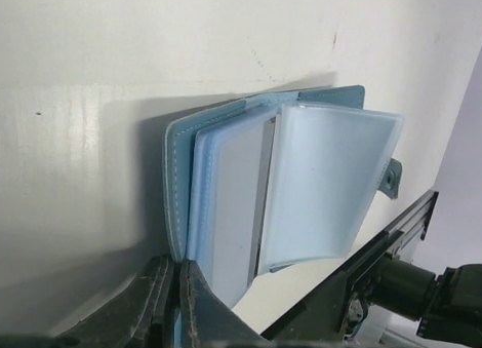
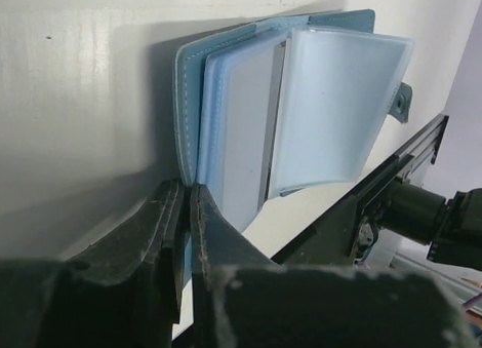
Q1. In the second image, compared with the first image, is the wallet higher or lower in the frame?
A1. Higher.

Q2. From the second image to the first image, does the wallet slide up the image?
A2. No.

